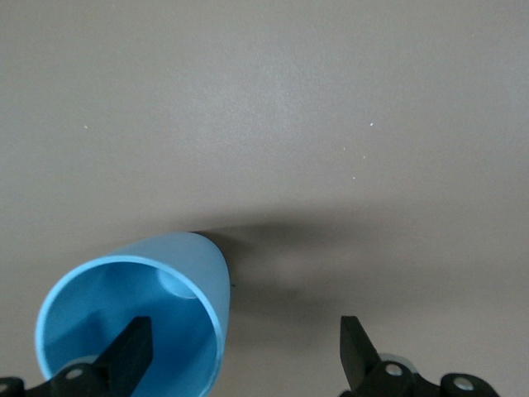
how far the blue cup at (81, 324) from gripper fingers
0.080 metres.

